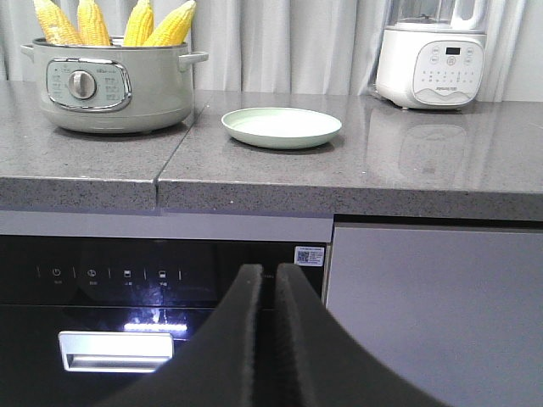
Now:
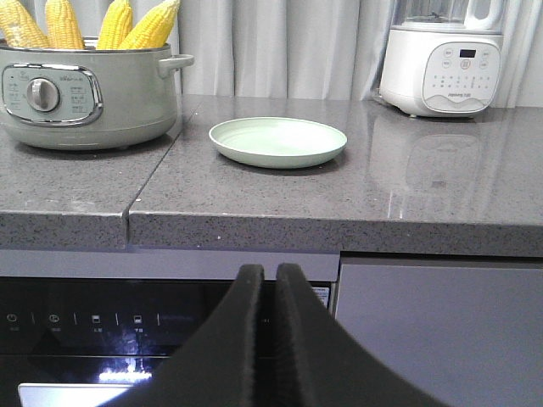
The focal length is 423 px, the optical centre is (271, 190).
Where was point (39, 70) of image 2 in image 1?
[78, 64]
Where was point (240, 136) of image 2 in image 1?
[248, 123]
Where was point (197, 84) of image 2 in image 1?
[208, 80]
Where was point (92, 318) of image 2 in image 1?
[124, 273]
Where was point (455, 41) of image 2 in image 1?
[441, 40]
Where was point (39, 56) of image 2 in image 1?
[76, 52]
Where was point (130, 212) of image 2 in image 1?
[159, 180]
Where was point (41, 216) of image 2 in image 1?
[86, 182]
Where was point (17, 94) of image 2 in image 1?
[59, 84]
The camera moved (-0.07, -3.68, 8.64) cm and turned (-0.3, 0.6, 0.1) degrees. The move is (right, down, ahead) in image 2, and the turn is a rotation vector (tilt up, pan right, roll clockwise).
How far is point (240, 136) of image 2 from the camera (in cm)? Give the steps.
In image 1: (248, 123)
Lens distortion: small
With the camera's turn undone = (248, 123) rotated by (0.3, -0.6, -0.1) degrees = (243, 121)
Disparity in y = 121 − 136 = -15 px
Pixels from centre = 121 − 190 = -69 px
Depth = (focal length × move down − pixels from centre × move ahead) / disparity = (423 × (-3.68) − (-69) × 8.64) / (-15) = (-1556.64 − (-596.16)) / (-15) = -960.48 / (-15) = 64.0 cm
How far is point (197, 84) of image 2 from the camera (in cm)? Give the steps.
In image 1: (208, 80)
Lens distortion: small
With the camera's turn undone = (208, 80) rotated by (0.3, -0.6, -0.1) degrees = (203, 78)
Disparity in x = 203 − 197 = 6 px, too small to triangulate
Depth by eye ≈ 101.4 cm
